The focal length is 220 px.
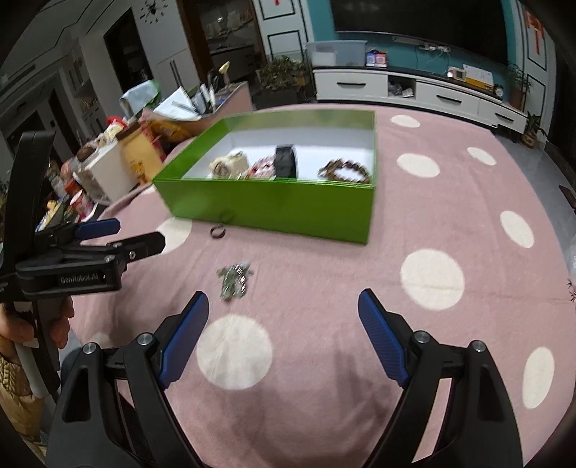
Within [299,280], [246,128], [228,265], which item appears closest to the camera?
[299,280]

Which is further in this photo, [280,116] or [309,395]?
[280,116]

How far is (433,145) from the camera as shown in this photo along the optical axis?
1.070ft

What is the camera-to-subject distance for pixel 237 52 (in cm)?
256.2

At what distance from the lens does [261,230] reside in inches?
10.12

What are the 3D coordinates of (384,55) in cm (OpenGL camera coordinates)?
(80.1, 143.5, -120.6)

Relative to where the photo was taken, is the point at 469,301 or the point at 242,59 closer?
the point at 469,301

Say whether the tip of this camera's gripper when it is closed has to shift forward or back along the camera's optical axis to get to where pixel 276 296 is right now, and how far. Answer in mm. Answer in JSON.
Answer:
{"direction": "forward", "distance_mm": 70}

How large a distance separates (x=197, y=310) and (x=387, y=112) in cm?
56.7

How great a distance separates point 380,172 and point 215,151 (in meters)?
0.28

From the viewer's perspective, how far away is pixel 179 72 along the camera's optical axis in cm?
198.5

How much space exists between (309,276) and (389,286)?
7.7 cm

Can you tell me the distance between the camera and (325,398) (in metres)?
0.13

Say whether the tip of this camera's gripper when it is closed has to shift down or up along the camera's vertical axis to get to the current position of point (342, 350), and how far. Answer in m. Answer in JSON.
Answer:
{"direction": "down", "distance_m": 0.057}

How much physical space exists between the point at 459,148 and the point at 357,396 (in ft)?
1.48

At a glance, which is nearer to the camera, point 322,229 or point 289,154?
point 322,229

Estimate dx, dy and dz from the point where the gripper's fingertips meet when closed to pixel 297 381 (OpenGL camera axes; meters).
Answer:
(0.008, -0.079, -0.016)

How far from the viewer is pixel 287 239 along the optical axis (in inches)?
9.52

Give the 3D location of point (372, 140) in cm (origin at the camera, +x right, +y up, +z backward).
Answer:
(14.1, 15.1, -31.6)

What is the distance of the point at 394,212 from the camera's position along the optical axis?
0.24 m

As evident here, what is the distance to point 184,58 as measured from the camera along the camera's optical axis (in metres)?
1.82

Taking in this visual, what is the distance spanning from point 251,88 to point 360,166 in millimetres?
3471

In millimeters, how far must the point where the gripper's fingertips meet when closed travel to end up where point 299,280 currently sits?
78

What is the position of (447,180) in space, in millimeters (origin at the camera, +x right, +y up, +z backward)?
(243, 80, -259)

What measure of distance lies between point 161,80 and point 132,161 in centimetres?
291.6

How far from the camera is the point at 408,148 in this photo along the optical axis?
0.33 metres

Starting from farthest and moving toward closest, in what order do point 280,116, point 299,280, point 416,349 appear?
point 280,116, point 299,280, point 416,349
